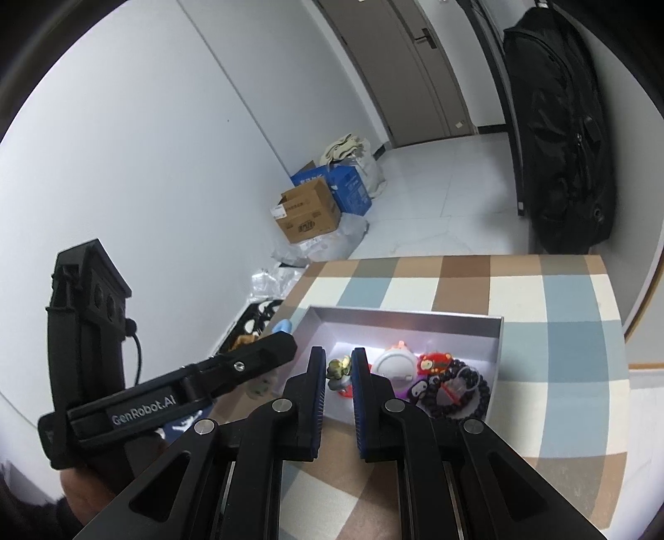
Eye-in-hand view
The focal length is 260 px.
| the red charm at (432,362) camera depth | 18.7 cm |
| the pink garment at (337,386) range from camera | No pink garment in this image |
